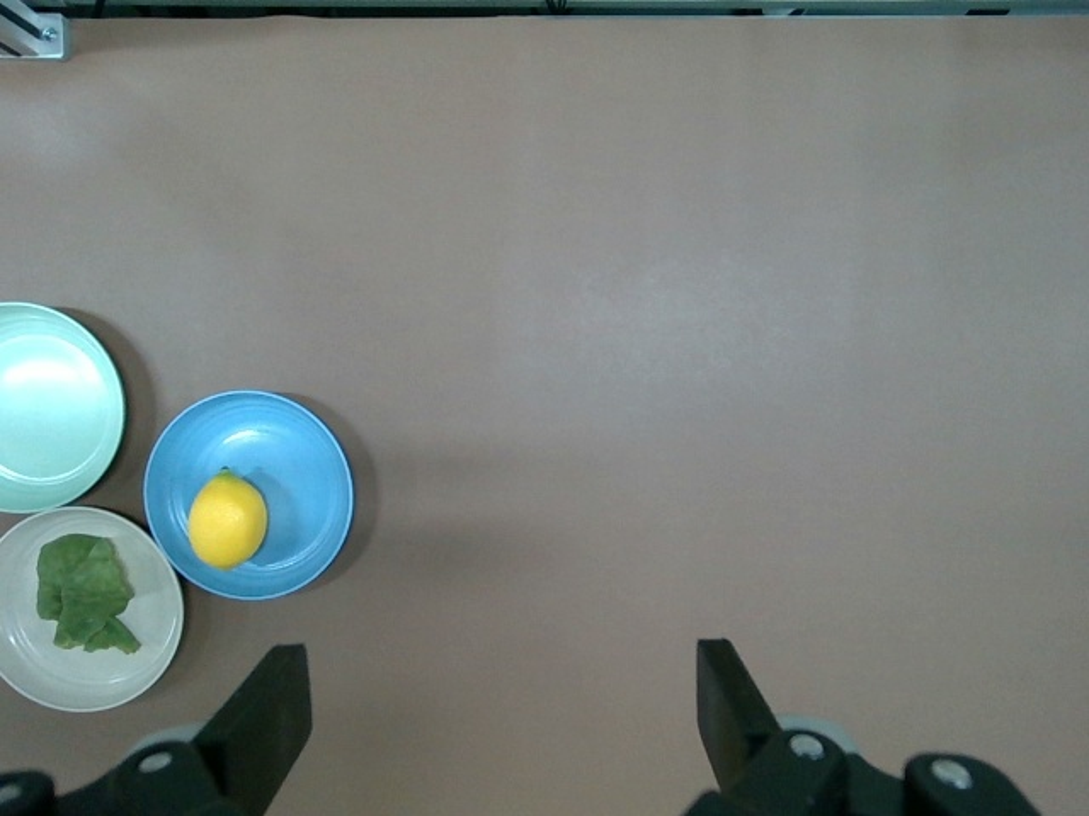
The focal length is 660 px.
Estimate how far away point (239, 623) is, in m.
0.65
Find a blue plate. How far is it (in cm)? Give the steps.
Location: (259, 434)
Endpoints: (145, 495), (353, 495)
Span in pixels = 353 - 145 = 208 px
True span ~ 19.7 cm
Distance = focal length * true span / span in pixels = 660 * 19.7 / 208 = 62.5 cm
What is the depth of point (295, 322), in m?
0.63
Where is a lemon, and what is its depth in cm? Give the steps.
Location: (228, 514)
Endpoints: (204, 560), (249, 485)
Span in pixels = sqrt((249 - 204)**2 + (560 - 485)**2) = 87 px
True span ~ 7.5 cm
Distance = focal length * true span / span in pixels = 660 * 7.5 / 87 = 56.9 cm
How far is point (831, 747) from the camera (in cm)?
10.3
